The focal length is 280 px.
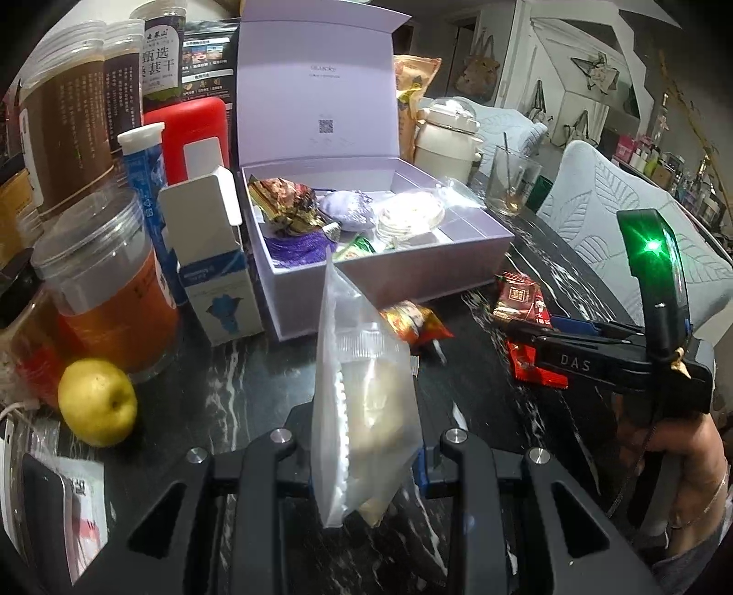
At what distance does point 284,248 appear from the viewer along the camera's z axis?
0.816 ft

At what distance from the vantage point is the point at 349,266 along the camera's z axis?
6.84 inches

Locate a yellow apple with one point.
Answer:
(96, 403)

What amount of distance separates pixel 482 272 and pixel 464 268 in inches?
1.30

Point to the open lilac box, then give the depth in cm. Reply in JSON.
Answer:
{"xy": [380, 270], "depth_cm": 18.9}

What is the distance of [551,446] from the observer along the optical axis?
0.500ft

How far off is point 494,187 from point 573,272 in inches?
7.63

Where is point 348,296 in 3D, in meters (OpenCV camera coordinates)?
(-0.006, -0.005, 0.096)

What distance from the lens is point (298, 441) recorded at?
74mm

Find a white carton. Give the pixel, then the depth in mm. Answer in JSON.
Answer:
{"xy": [211, 270], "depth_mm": 140}

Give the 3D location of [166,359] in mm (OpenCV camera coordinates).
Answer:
(-138, 34, 158)

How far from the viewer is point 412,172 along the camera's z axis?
1.139 ft

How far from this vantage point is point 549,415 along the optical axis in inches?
6.69

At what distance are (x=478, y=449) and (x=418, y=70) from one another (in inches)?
18.19

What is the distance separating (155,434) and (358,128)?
1.298ft

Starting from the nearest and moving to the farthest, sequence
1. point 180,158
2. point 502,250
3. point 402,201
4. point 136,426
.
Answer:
point 136,426
point 180,158
point 502,250
point 402,201

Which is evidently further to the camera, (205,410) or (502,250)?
(502,250)

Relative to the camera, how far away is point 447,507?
0.408 feet

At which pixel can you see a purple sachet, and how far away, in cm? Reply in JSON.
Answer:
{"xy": [344, 208], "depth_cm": 26.7}

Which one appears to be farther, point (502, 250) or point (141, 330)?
point (502, 250)

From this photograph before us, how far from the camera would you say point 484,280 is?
26.4 cm
